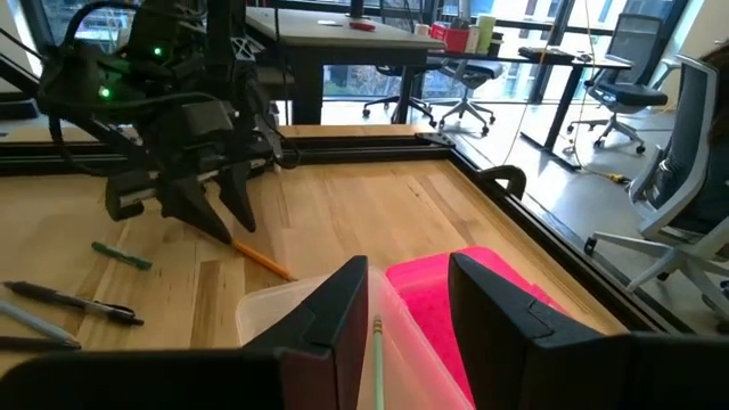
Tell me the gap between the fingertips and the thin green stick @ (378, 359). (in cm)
~22.3 cm
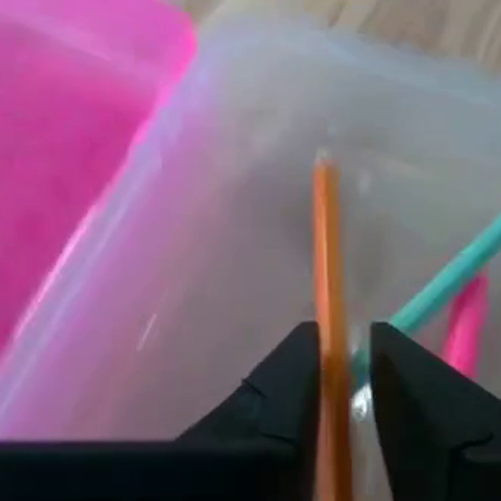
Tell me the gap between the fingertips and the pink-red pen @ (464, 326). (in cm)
~3.3 cm
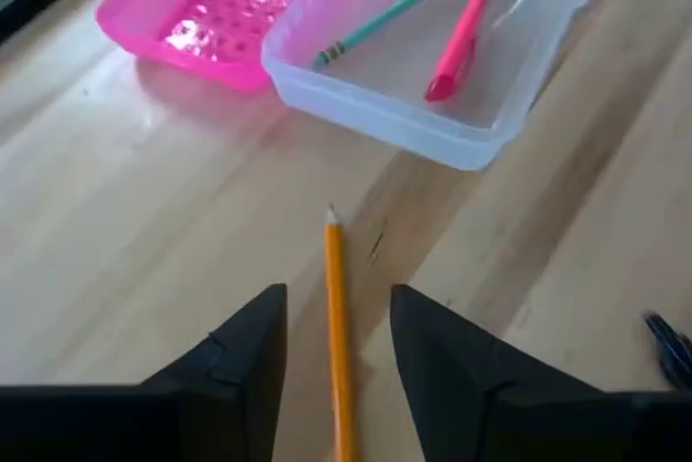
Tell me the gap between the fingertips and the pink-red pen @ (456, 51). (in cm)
~19.3 cm
